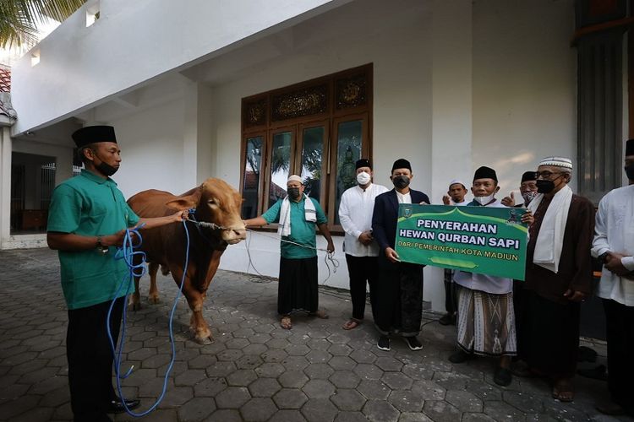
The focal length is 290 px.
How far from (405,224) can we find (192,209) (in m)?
2.09

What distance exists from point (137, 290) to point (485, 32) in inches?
248

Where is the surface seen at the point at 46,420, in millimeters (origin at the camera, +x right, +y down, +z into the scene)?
(-1871, 1451, 2012)

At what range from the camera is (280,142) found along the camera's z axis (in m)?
6.23

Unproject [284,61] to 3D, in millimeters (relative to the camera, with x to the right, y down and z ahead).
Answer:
(-683, -3151, 6117)

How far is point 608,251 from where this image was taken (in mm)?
2123

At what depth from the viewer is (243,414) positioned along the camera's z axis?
2074mm

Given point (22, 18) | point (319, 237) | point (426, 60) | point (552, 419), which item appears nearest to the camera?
point (552, 419)

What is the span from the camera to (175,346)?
311cm

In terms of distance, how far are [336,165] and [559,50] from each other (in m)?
3.49

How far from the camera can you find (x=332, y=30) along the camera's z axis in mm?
5312

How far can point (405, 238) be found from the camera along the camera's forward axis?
2926 mm

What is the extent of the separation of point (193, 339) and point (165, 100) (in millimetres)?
7314

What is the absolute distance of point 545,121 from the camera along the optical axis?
12.7 ft

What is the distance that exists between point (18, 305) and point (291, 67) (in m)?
6.17

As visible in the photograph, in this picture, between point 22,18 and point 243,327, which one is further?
point 22,18

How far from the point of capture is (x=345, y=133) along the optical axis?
540cm

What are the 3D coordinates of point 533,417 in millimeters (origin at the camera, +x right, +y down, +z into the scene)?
(1535, 1463, 2062)

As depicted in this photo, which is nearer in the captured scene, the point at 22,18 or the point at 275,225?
the point at 275,225

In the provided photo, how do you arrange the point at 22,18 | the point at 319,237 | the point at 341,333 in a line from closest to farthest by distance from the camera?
the point at 341,333
the point at 319,237
the point at 22,18

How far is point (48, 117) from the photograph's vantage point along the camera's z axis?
826 cm

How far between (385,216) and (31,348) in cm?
400

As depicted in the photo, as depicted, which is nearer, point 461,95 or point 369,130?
point 461,95
